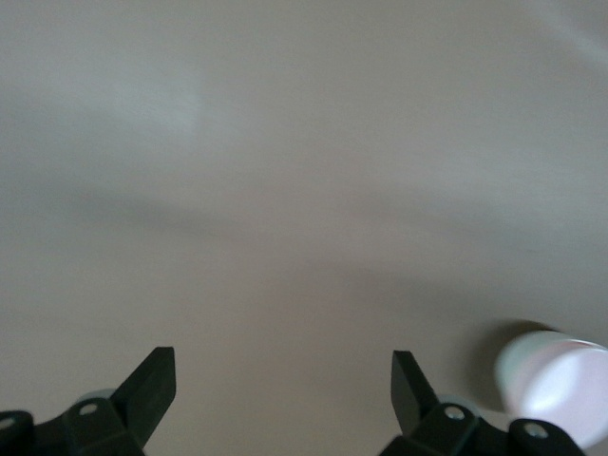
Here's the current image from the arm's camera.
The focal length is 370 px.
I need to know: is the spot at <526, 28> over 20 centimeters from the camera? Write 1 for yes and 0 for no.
1

